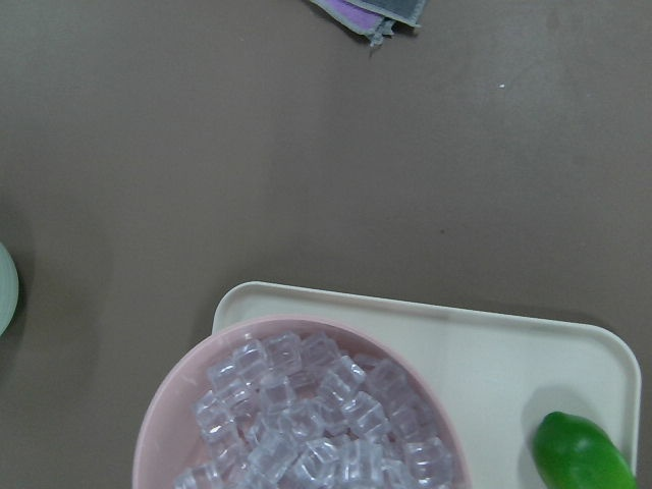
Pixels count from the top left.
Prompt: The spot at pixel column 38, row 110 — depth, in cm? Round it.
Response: 45 centimetres

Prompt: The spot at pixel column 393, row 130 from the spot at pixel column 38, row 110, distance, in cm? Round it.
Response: 34 centimetres

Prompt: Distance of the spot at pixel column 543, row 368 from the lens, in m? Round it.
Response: 0.33 metres

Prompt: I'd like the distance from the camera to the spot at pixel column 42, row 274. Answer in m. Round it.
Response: 0.43 metres

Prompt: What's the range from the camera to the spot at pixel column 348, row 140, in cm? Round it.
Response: 39 centimetres

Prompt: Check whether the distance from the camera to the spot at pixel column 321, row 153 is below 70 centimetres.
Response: yes

